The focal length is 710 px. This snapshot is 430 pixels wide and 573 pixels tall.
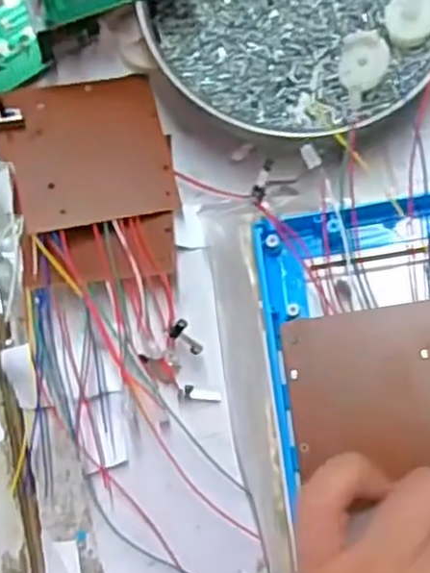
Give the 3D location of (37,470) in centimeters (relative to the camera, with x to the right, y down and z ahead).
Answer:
(-8.0, 8.4, 32.0)

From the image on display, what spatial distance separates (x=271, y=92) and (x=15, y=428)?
187 millimetres

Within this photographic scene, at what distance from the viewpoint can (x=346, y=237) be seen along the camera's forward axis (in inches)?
10.90

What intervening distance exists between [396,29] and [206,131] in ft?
0.307

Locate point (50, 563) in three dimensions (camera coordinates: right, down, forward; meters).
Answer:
(-0.074, 0.125, 0.314)

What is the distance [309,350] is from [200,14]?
0.165 metres

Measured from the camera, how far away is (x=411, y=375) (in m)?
0.266

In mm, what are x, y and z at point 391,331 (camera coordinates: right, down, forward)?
(69, 18, 273)

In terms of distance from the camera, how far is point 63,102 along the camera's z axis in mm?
351

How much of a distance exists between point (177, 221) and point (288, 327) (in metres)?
0.084

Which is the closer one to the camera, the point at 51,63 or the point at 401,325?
the point at 401,325

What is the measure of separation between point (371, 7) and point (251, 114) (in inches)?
2.73

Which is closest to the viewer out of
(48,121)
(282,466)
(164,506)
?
(282,466)

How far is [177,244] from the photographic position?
331 mm

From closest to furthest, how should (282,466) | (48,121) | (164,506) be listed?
(282,466)
(164,506)
(48,121)

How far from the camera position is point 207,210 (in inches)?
12.29

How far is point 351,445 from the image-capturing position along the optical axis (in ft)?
0.862

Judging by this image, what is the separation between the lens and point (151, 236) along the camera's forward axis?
32.3 cm

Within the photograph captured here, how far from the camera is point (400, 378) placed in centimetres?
26.7

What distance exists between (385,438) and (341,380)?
28mm

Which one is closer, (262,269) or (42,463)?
(262,269)

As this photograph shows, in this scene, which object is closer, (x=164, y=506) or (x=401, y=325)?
(x=401, y=325)

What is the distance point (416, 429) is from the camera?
0.259 m
